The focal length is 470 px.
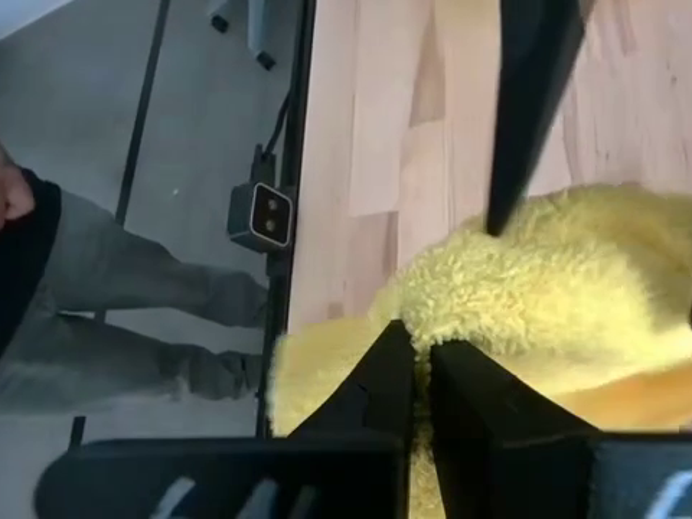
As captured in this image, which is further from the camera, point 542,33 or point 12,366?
point 12,366

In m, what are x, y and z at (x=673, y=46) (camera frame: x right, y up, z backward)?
(0.212, 0.138, -0.287)

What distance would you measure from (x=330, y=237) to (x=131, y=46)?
245.9cm

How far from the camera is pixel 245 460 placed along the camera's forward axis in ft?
0.115

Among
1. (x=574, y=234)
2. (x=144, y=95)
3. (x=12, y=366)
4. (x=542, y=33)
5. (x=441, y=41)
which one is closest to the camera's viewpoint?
(x=542, y=33)

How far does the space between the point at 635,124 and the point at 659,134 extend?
1.6cm

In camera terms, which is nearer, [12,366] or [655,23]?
[655,23]

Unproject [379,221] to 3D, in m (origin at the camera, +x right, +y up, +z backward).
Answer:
(0.027, 0.029, -0.361)

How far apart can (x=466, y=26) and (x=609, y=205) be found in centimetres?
31.1

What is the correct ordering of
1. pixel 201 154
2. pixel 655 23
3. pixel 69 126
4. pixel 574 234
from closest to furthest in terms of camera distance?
pixel 574 234
pixel 655 23
pixel 201 154
pixel 69 126

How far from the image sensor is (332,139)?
40.9 centimetres

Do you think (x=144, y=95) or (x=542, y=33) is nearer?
(x=542, y=33)

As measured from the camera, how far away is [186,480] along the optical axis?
0.036 metres

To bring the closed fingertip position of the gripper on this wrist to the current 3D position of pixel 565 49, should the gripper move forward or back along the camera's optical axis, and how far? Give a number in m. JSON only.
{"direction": "back", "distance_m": 0.025}

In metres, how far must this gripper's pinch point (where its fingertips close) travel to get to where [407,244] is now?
0.238

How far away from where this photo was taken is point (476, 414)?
0.063m

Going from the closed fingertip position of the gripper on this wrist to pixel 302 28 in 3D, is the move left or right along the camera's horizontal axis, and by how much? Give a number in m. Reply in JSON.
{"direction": "left", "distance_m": 0.061}

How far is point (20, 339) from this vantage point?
67.2 centimetres

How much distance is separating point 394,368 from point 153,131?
2.214 metres

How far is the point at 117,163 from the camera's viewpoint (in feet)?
6.941

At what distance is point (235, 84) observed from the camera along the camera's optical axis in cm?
186.7

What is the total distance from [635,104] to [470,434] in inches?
12.12

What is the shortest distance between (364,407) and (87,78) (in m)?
2.919

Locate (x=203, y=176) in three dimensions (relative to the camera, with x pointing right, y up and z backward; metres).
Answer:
(-0.535, 0.314, -1.806)

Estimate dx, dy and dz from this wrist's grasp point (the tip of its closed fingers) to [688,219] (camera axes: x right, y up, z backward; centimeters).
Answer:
(7.0, 2.9, -0.5)

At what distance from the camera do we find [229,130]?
1805 millimetres

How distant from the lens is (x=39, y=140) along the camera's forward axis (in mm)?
2531
